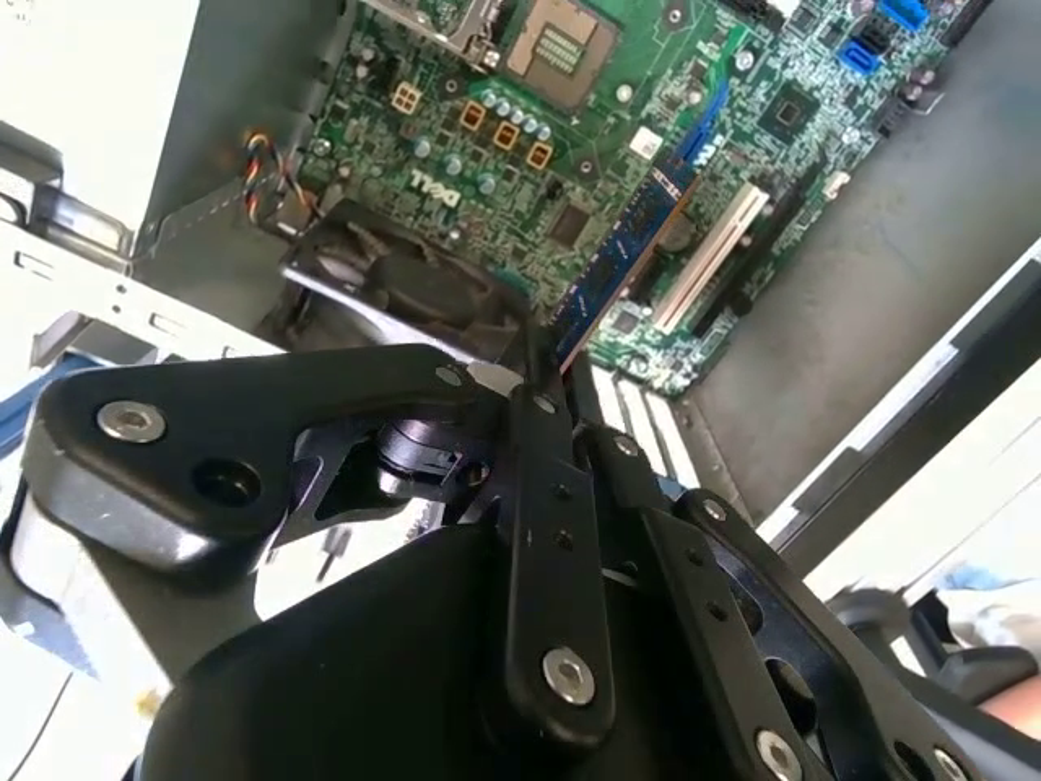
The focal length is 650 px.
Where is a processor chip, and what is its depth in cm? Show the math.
Pixel: (561, 49)
Edge pixels: (522, 30), (600, 71)
Size in pixels = √((600 - 522)² + (71 - 30)²) = 88 px
Actual size ≈ 4.0 cm
Depth = focal length · actual size / size in pixels = 650 · 4.0 / 88 = 29.5 cm
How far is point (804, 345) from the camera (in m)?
0.309
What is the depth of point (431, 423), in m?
0.105
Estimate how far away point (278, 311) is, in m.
0.212
